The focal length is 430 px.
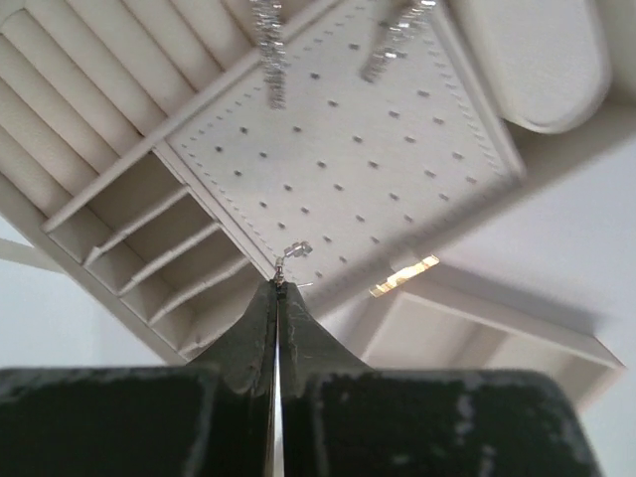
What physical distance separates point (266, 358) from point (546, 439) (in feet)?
0.188

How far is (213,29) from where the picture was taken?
0.150m

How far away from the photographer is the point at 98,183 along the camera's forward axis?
16.2 centimetres

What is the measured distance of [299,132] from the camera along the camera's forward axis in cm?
16.2

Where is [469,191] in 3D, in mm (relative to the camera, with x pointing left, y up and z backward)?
(-61, 19, -177)

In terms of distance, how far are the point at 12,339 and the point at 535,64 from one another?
13.69 inches

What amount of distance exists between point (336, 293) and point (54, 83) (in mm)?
142

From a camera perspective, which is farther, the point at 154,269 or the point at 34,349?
the point at 34,349

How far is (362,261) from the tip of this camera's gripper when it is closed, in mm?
52

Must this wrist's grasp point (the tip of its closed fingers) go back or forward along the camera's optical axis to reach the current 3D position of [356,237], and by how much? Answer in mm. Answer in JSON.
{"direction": "forward", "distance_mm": 35}

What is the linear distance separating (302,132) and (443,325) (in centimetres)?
19.6

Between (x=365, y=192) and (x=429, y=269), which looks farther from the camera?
(x=429, y=269)

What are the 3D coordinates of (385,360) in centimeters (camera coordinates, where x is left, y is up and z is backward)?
(-4.8, -8.8, -31.4)

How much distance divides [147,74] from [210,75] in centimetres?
2.3

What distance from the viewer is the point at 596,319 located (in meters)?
0.315

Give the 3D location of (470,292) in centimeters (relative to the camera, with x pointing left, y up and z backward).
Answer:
(-10.2, -3.7, -29.7)

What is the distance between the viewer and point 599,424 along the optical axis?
366mm

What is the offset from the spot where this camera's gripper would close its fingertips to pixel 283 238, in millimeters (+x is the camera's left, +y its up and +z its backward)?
(1, 18, -33)

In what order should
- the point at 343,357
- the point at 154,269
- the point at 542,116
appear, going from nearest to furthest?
the point at 343,357
the point at 542,116
the point at 154,269

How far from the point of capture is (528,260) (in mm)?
289

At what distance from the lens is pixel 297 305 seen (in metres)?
0.118

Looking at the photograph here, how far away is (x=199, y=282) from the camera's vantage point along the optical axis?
193mm

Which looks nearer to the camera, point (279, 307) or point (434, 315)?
point (279, 307)

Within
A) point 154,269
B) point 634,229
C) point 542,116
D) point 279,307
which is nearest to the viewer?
point 279,307

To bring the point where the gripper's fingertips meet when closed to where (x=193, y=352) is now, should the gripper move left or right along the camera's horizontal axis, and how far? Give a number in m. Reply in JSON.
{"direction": "left", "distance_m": 0.047}

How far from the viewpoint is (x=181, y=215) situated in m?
0.196

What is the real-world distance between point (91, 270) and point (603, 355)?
32.1 cm
